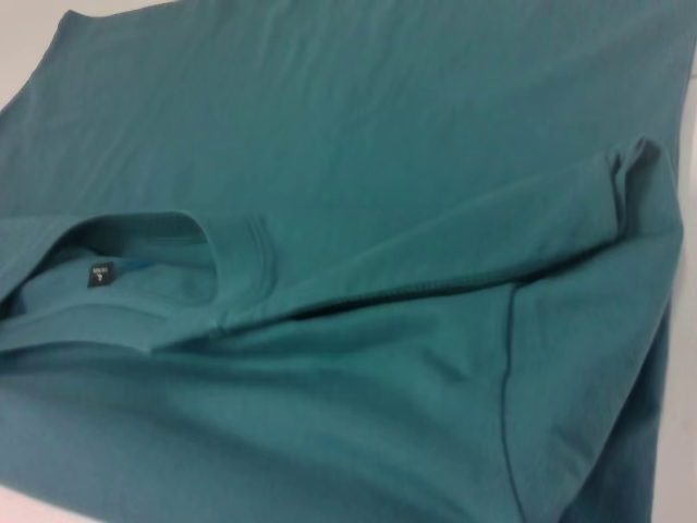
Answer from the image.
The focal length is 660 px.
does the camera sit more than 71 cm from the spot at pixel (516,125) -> no
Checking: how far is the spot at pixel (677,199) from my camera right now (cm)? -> 27.0 cm
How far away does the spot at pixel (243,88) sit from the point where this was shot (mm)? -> 449 mm
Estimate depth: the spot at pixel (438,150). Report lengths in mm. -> 353 mm
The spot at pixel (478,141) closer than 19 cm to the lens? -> no
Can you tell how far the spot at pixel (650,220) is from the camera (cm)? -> 27.4 cm
